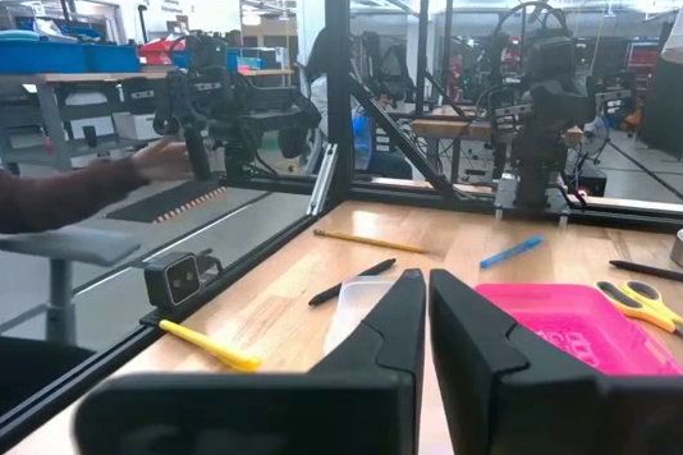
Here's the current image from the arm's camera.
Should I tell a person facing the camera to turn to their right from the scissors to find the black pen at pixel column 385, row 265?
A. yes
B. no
A
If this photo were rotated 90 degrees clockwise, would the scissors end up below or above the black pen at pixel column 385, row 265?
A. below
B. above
A
